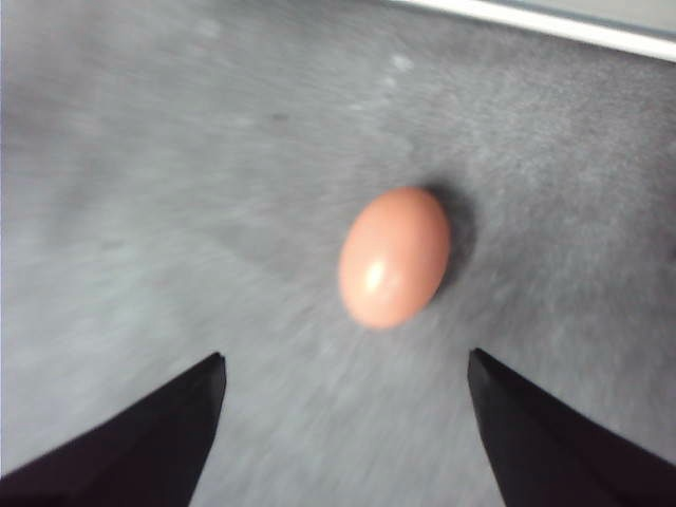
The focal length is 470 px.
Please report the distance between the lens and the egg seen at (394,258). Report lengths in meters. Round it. 0.19
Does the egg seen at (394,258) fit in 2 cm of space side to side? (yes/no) no
